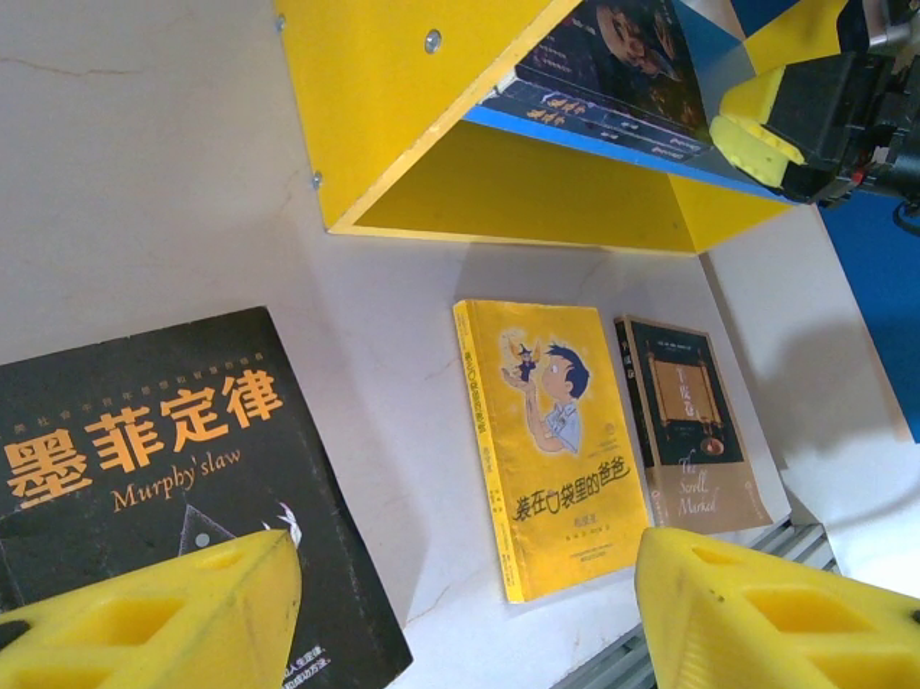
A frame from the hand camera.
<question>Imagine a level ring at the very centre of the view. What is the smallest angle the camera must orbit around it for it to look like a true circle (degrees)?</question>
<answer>42</answer>
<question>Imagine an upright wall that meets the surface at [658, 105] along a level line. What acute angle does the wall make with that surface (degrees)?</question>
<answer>85</answer>
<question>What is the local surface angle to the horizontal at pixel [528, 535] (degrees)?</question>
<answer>3</answer>
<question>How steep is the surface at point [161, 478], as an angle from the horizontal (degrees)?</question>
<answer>0</answer>
